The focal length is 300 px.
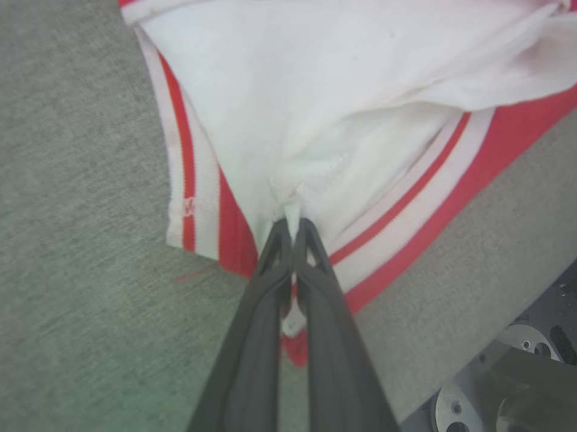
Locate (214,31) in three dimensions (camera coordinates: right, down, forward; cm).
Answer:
(-2.5, -6.2, 9.7)

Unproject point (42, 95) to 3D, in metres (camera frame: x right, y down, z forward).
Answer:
(-0.080, -0.039, 0.096)

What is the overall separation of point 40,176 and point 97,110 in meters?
0.03

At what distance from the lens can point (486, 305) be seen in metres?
0.11

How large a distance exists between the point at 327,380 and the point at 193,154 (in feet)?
0.25

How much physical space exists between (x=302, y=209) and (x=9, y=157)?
94 mm

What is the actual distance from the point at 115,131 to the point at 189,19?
45mm

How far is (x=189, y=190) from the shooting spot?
0.10 meters

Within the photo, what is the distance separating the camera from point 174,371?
10.0cm

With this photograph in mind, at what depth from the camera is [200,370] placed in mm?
101

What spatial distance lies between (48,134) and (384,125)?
11.1 centimetres

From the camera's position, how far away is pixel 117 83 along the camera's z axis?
98 mm

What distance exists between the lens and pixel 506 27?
0.11 m

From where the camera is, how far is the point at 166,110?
98 mm

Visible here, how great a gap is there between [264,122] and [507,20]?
0.11 metres

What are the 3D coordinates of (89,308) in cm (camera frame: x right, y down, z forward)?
(-6.2, 2.9, 9.6)

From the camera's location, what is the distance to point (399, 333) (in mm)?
109

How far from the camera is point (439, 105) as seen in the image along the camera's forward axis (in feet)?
0.34
